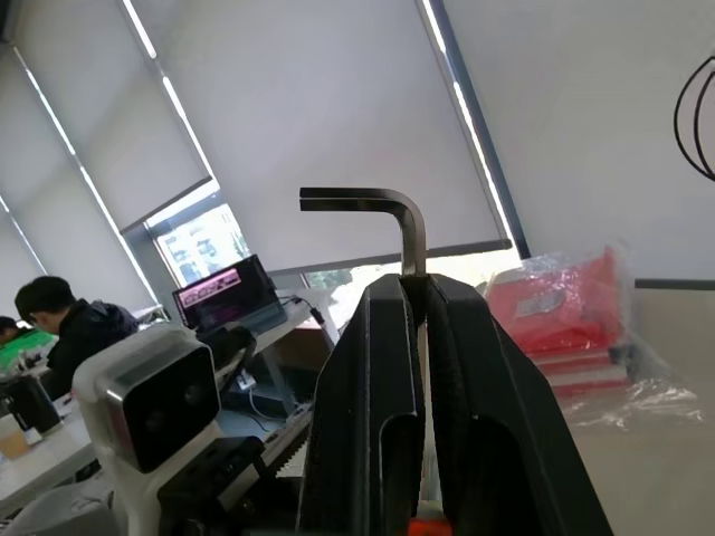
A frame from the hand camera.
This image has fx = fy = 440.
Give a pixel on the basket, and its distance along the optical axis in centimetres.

not found

At which pixel can you see the loose hex key, and how far away, in centimetres?

(403,210), 10.4 cm

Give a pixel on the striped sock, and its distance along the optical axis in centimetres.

not found

